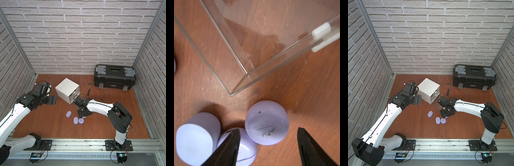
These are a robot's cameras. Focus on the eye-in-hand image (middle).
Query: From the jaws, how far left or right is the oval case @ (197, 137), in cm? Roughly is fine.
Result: 8 cm left
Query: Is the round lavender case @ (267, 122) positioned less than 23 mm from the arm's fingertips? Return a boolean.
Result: True
